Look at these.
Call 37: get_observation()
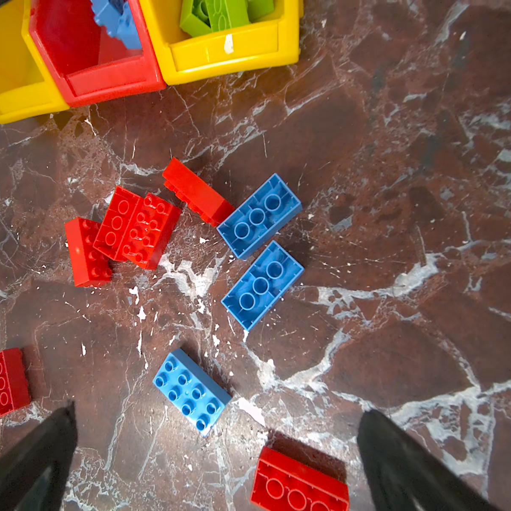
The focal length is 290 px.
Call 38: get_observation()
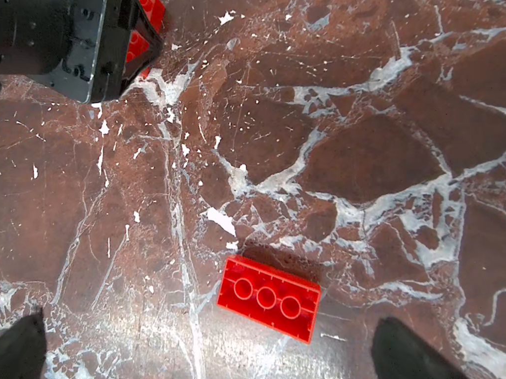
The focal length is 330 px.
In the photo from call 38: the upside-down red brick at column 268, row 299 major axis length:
0.065 metres
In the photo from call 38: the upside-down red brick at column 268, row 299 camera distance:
0.225 metres
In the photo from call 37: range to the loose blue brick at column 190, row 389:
0.246 metres
